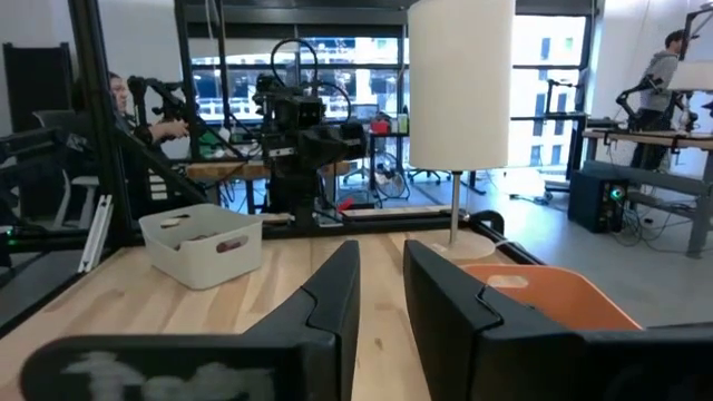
Forward gap along the tool axis between gripper tips and the orange bin at (546, 287)? Tell me briefly.
Approx. 259 millimeters.
Where's the orange bin at (546, 287) relative to the claw, left or right? Tell me briefly.
From what I can see, right.
Along the gripper's own up/down axis, how far is the orange bin at (546, 287) from the gripper's pointing line? Tell me briefly.
Target offset 188 millimeters down.
